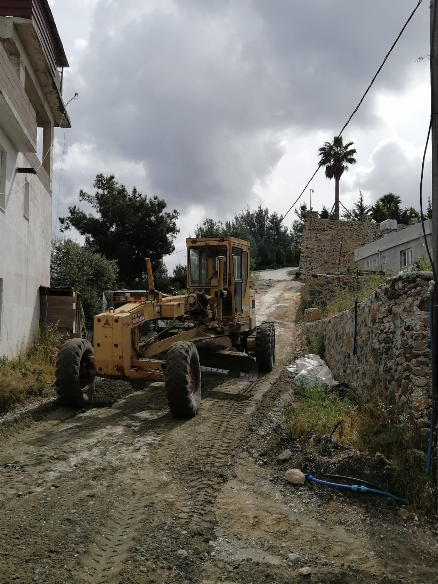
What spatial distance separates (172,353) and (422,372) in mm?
3813

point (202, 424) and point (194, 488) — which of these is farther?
point (202, 424)

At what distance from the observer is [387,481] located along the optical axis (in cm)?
498

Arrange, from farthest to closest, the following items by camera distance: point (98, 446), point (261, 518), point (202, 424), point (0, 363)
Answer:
point (0, 363) > point (202, 424) > point (98, 446) > point (261, 518)

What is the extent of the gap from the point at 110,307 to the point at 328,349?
5.41 m

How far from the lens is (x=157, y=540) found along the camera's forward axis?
3.96m

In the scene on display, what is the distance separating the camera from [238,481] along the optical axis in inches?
212

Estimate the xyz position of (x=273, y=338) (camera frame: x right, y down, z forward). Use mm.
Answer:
(1436, 1223, 13061)

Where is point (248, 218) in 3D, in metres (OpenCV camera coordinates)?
(3.14, -7.71, 53.16)

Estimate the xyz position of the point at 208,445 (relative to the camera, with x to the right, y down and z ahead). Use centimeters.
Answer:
(-14, 201, 647)

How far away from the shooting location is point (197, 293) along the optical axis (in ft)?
35.9

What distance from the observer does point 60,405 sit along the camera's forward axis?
848cm

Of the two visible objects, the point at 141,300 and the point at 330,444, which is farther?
the point at 141,300

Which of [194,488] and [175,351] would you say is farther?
[175,351]

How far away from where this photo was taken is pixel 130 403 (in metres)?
9.22

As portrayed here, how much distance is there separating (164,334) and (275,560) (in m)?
6.33

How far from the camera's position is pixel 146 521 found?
431cm

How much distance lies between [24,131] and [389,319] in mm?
9599

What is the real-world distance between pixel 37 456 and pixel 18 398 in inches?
123

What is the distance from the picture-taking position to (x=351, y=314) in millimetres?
9093

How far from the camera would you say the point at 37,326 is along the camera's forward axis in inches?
562

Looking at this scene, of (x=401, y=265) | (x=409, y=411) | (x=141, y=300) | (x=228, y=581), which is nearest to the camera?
(x=228, y=581)

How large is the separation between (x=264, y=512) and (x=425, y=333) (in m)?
2.51
